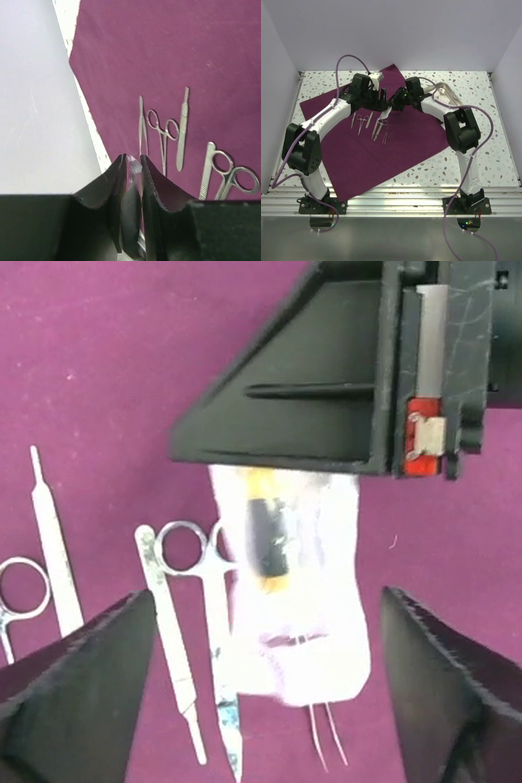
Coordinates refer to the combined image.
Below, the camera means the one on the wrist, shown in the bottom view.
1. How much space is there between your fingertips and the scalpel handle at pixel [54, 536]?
15.2 cm.
